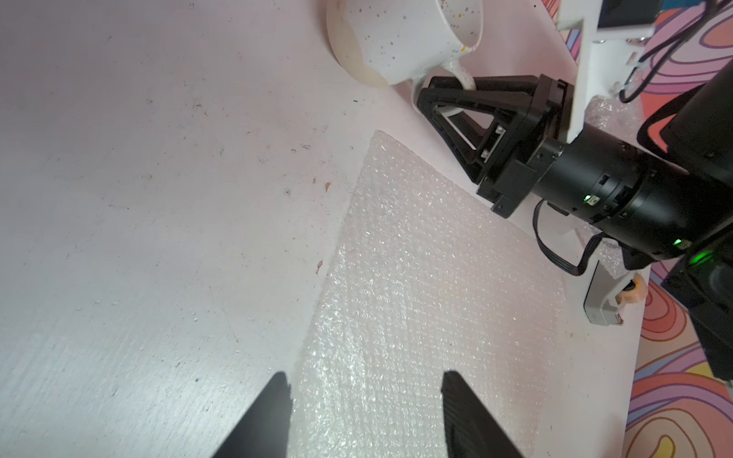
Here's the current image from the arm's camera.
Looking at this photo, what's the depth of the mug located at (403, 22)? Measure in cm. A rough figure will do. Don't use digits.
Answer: Twenty centimetres.
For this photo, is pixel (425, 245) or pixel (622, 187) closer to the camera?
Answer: Pixel (622, 187).
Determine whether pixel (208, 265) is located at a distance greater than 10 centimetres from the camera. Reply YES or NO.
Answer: YES.
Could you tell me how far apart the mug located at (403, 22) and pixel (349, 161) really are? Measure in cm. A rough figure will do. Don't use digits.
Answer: Eleven centimetres.
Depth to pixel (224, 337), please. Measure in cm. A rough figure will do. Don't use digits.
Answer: Twenty-two centimetres.
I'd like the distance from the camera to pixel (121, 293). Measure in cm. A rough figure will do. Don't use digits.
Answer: Eighteen centimetres.
